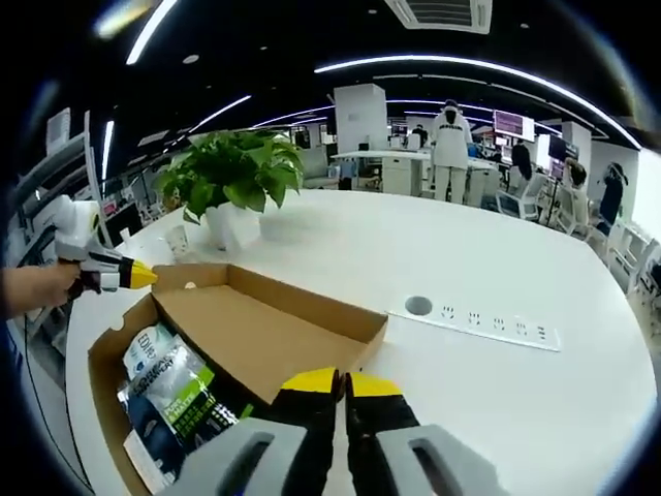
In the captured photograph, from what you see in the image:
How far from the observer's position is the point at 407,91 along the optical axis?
4.282 metres

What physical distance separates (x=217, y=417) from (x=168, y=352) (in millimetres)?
102

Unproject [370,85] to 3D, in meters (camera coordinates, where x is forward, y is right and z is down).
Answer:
(3.851, 0.732, -4.399)

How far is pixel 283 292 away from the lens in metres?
0.279

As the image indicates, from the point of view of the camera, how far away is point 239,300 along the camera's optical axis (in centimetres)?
28.9

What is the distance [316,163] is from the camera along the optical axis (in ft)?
11.436

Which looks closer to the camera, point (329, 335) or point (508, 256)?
point (329, 335)

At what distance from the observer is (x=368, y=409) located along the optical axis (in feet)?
0.232

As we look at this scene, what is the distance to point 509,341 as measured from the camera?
0.220 metres

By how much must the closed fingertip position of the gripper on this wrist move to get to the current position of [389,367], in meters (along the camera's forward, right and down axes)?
(0.098, 0.046, 0.058)

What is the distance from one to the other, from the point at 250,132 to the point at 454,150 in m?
2.351

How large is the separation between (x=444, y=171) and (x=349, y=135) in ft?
11.185

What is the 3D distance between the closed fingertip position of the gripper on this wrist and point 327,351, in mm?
86

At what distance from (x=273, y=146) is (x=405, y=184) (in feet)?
8.956

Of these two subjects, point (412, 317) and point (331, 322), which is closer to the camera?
point (331, 322)

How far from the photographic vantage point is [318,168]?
3518 millimetres

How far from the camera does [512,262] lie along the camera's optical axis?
0.369 metres

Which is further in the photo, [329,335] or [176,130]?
[176,130]

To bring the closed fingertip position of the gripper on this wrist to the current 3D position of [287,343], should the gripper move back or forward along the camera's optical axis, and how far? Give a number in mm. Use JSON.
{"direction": "forward", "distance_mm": 77}

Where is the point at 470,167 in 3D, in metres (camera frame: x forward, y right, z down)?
(2.128, 1.606, -1.227)

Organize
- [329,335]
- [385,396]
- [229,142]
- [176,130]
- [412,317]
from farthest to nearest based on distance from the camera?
[176,130]
[229,142]
[412,317]
[329,335]
[385,396]

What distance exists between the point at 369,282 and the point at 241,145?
398 mm

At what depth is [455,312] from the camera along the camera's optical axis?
283mm

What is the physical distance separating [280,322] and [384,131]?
554.3 centimetres

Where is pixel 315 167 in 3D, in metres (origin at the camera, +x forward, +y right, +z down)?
(3.485, -0.421, -1.728)

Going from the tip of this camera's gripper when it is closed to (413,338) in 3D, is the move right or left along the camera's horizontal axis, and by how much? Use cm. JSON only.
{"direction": "right", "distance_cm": 8.3}

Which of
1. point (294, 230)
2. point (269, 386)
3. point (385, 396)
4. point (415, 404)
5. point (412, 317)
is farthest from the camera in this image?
point (294, 230)
